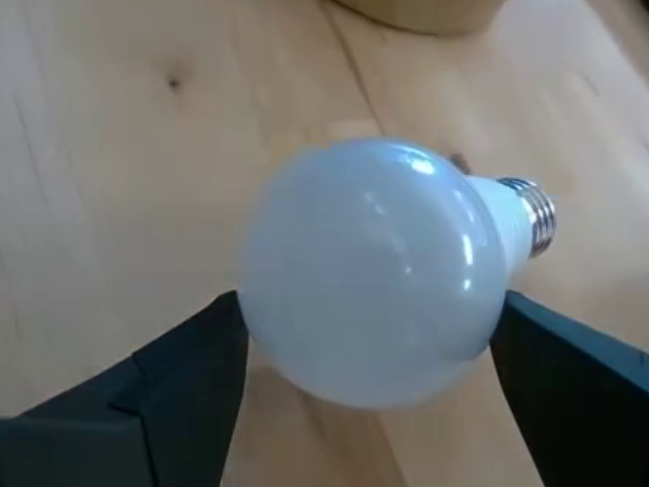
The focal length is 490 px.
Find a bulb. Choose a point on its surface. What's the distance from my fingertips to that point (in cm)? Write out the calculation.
Where the fingertips would meet: pixel (374, 313), depth ≈ 10.9 cm
Bulb: pixel (393, 241), depth ≈ 8.6 cm
Ahead = object depth − fingertip depth = 8.6 − 10.9 = -2.3 cm
Right of the fingertips ≈ 0.1 cm
Down from the fingertips ≈ -1.7 cm
Distance = √(ahead² + right² + down²) = √((-2.3)² + 0.1² + (-1.7)²) = 2.9 cm
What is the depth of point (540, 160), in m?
0.20
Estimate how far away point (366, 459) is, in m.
0.12
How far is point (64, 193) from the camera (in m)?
0.13
